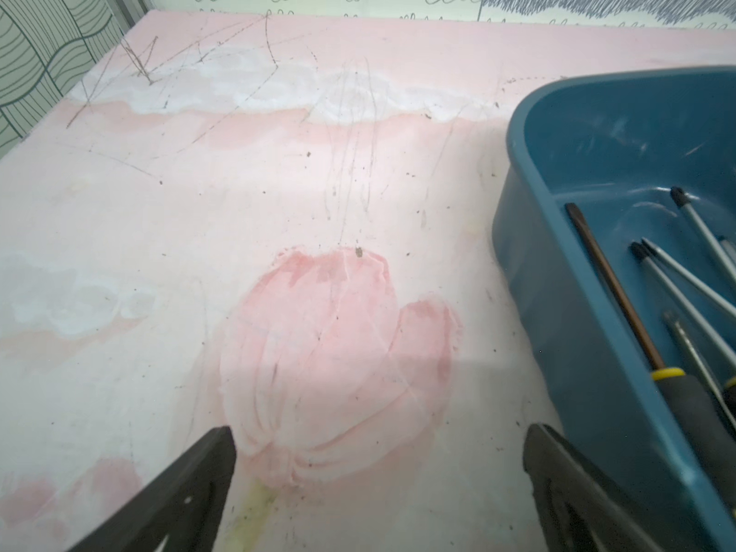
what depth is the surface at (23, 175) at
About 8.4 in
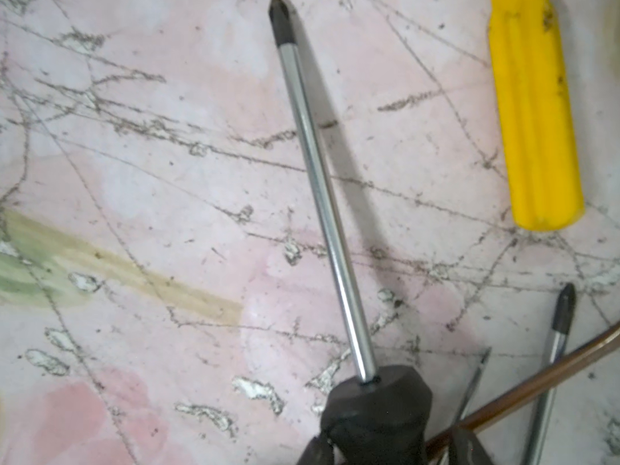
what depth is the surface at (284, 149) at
About 4.7 in
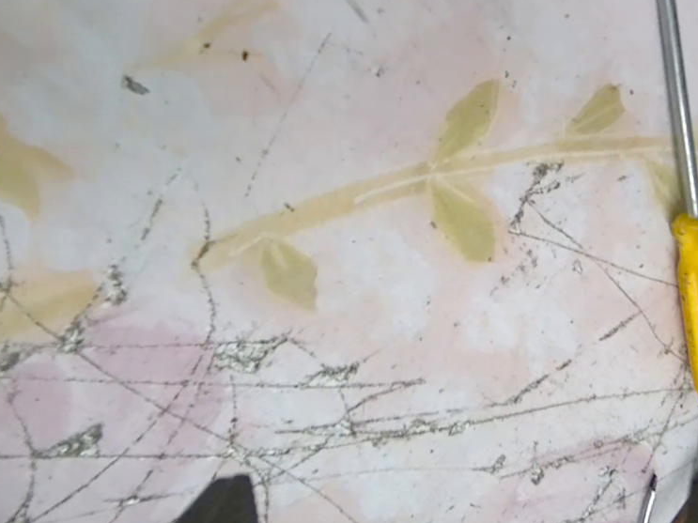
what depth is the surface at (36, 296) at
About 5.9 in
